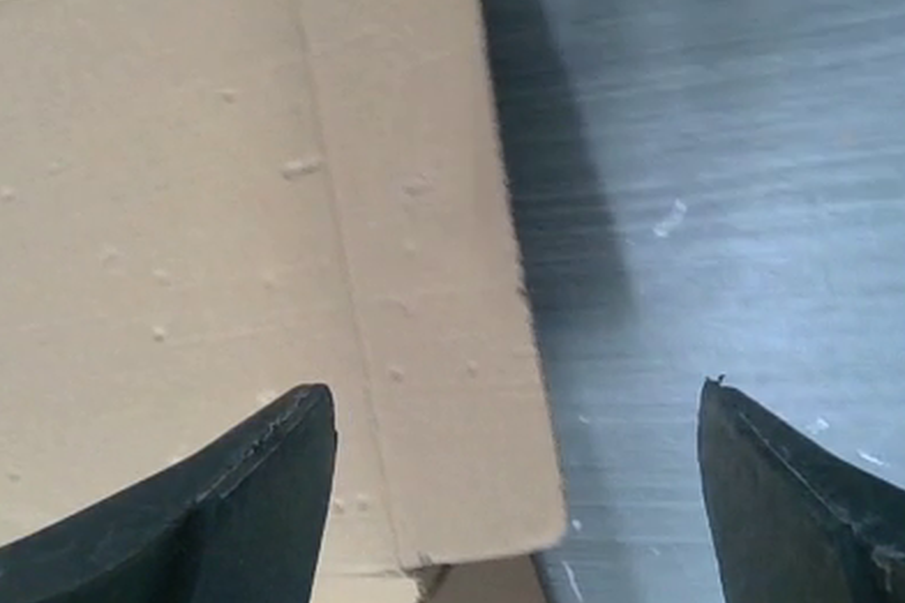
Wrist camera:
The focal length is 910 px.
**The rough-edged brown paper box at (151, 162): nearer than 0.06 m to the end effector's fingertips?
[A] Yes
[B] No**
B

